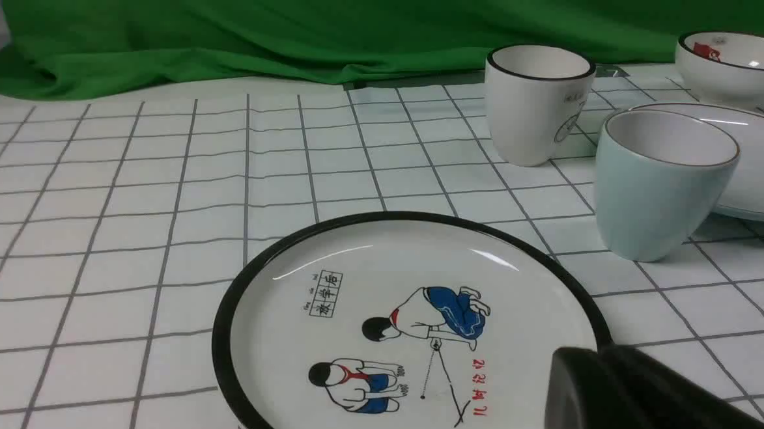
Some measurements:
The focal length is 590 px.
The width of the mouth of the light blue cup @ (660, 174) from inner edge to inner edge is 73 mm.
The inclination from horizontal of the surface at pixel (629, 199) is 78°.
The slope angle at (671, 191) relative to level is 80°.
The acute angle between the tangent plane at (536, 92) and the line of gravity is 11°.
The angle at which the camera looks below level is 34°.
